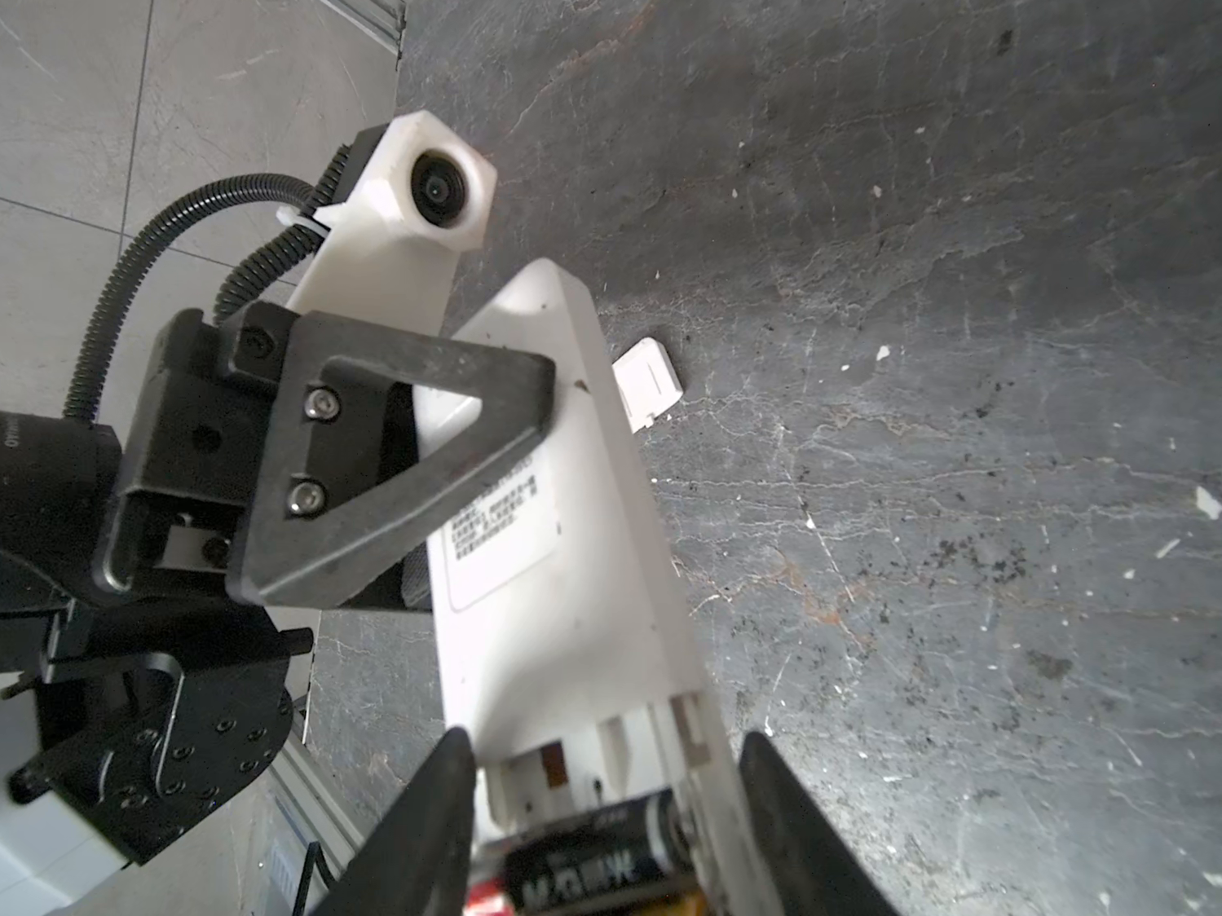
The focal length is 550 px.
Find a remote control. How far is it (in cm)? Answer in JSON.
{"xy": [562, 596], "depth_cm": 9.3}
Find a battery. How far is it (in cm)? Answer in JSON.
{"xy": [588, 854], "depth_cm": 8.0}
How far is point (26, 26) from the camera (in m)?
0.408
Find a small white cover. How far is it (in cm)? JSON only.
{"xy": [649, 382], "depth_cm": 31.0}
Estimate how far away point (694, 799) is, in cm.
7.5
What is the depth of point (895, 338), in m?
0.238
